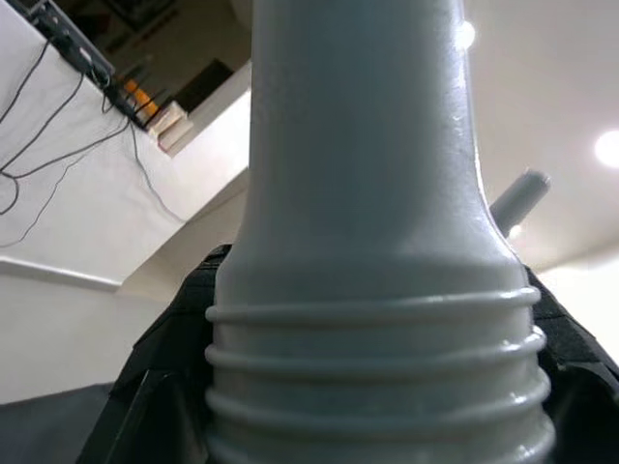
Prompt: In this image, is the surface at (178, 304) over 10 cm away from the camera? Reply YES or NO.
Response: NO.

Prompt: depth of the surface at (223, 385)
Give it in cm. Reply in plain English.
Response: That's 6.2 cm.

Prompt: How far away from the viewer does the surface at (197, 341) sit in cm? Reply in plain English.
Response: Maybe 6.5 cm.

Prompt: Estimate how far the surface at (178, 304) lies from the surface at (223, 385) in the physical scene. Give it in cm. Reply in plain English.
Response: Around 1.8 cm.

